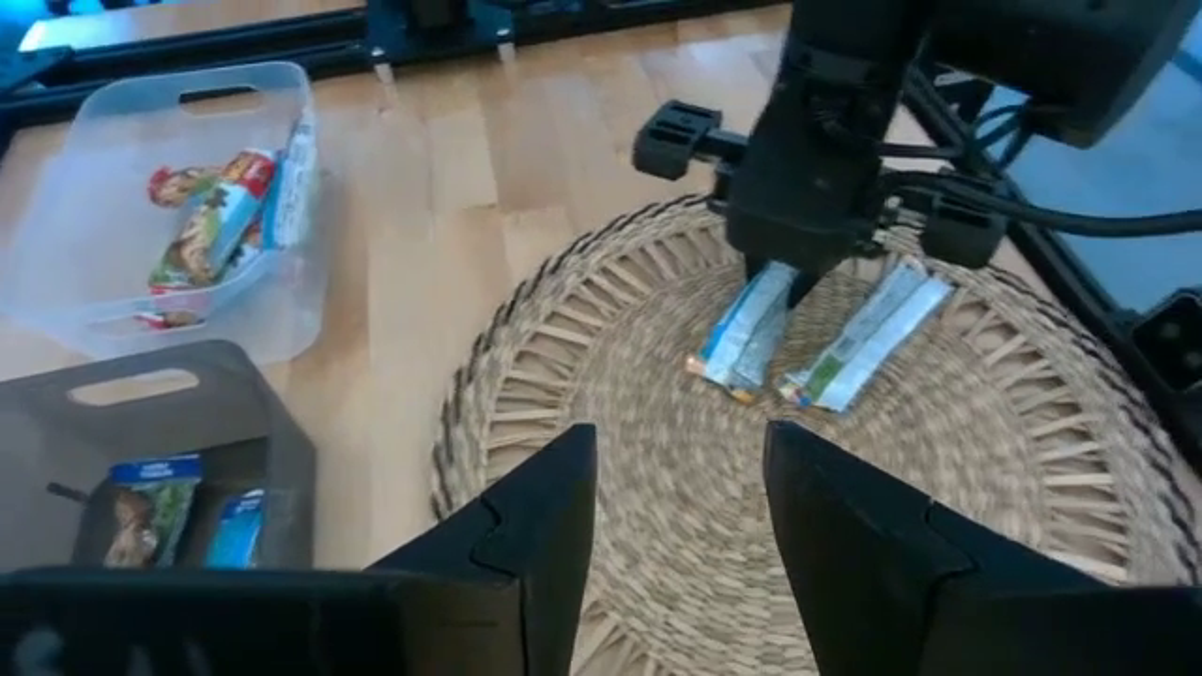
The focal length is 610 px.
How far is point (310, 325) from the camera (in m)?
0.378
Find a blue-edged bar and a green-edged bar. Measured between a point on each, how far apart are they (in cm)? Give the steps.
Blue-edged bar: at (746, 335), depth ≈ 34.5 cm
Green-edged bar: at (868, 335), depth ≈ 33.5 cm
Offset across the image ≈ 6.5 cm
Depth offset = 34.5 − 33.5 = 1.0 cm
Total distance = √(offset across the image² + depth offset²) = √(6.5² + 1.0²) = 6.6 cm
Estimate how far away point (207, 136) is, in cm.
47.6
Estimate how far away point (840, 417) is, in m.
0.330
